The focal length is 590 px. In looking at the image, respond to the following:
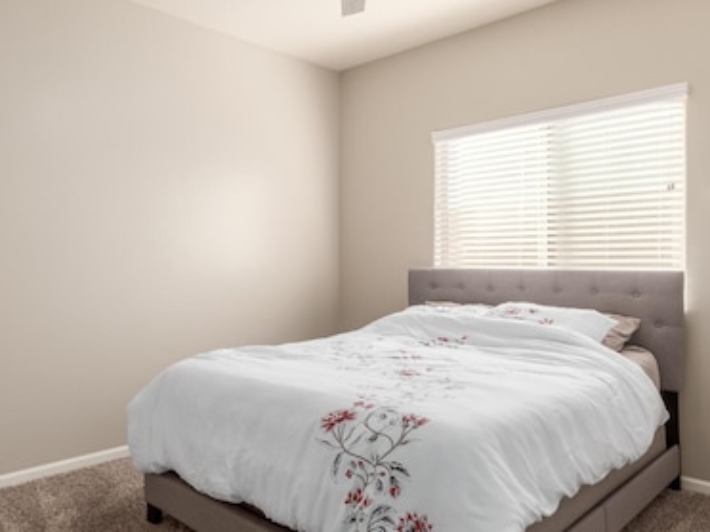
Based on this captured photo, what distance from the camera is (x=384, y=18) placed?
143 inches

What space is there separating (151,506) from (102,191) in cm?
170

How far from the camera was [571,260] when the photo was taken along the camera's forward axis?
3.54 m

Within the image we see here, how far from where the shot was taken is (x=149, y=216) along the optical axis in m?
3.38

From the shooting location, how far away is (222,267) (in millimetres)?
3801

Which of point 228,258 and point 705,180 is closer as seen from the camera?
point 705,180

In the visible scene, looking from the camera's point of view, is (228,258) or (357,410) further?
(228,258)

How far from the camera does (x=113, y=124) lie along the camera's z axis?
320cm

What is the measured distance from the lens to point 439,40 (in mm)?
4026

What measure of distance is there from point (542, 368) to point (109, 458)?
92.4 inches

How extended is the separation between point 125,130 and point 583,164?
259 cm

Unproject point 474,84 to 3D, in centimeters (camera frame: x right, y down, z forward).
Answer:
(74, -115, 387)

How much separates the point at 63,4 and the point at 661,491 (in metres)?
3.78

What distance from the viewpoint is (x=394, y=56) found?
4.28m

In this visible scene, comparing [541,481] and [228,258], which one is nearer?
[541,481]

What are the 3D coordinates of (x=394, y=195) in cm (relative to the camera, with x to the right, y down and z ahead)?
(26, -50, 430)

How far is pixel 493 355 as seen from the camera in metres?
2.76

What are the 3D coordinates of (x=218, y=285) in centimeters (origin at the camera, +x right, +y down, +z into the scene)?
(-90, 12, 378)

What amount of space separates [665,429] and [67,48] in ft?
11.7

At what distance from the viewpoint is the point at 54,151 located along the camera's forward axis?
2947 millimetres

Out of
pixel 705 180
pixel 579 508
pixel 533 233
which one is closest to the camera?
pixel 579 508

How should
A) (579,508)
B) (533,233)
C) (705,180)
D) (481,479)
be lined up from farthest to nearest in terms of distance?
(533,233) > (705,180) > (579,508) > (481,479)

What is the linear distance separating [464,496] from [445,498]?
47 millimetres
